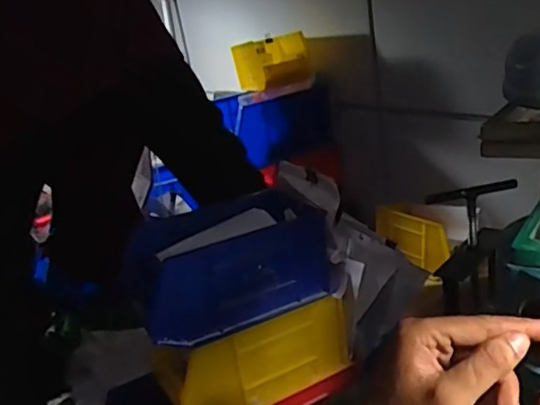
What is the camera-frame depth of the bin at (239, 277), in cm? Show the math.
Opposite edges: (122, 287), (327, 234)
Actual span across the line of sight: about 19.3 cm
Span in pixels = sqrt((327 - 122)^2 + (287 - 234)^2) = 212 px
Focal length: about 590 px
Distance = focal length * actual span / span in pixels = 590 * 19.3 / 212 = 53.7 cm
